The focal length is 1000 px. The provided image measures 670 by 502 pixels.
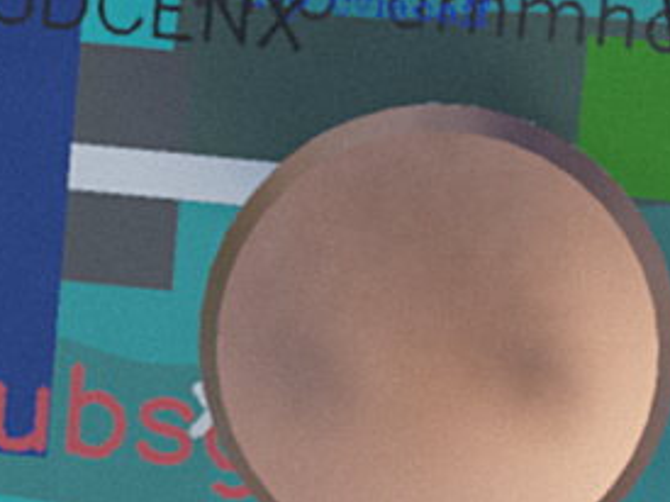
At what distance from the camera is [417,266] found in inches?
5.88

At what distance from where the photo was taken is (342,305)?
0.152 m

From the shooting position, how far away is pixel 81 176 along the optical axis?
0.896ft

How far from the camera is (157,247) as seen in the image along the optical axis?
27.2cm

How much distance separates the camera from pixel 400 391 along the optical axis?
152mm

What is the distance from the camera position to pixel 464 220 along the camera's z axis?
147 millimetres
